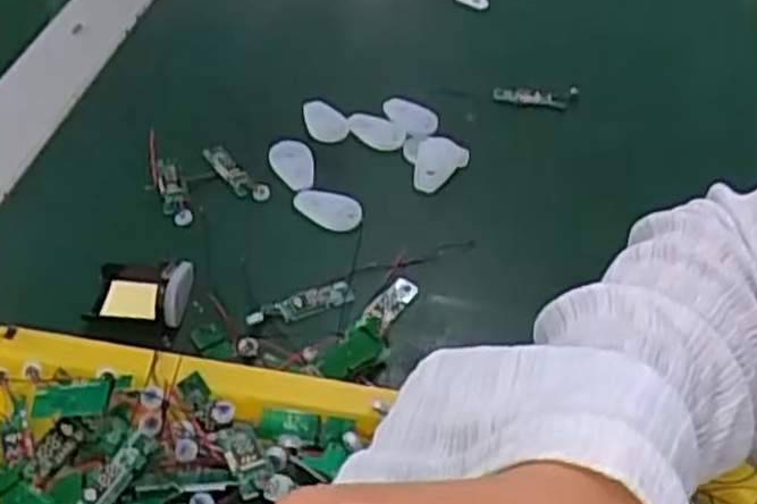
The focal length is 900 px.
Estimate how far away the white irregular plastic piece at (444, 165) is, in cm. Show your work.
Edge pixels: (433, 136), (433, 193)
Physical size ~ 3.1 cm
Size in pixels = 193 - 136 = 57 px
Depth = focal length * physical size / size in pixels = 900 * 3.1 / 57 = 48.9 cm
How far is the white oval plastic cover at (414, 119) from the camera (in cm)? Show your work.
Edge pixels: (382, 105), (437, 129)
Physical size ~ 3.4 cm
Size in pixels = sqrt((437 - 382)**2 + (129 - 105)**2) = 60 px
Depth = focal length * physical size / size in pixels = 900 * 3.4 / 60 = 51.0 cm
